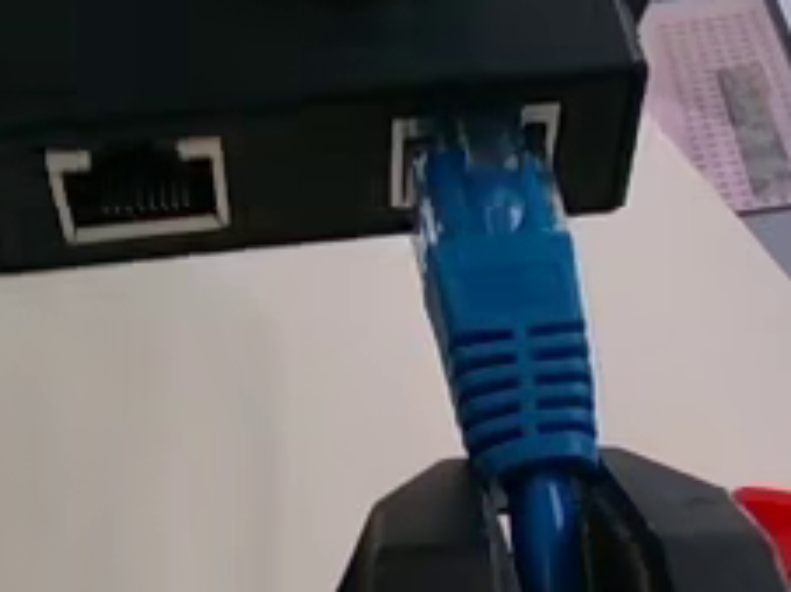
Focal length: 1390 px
A grasp on the square port near [127, 190] requires a jaw opening of about 0.015m.
The camera sees the square port near [127, 190] at a depth of 0.114m.
The range from the camera to the small black box near [176, 78] is 0.107m.
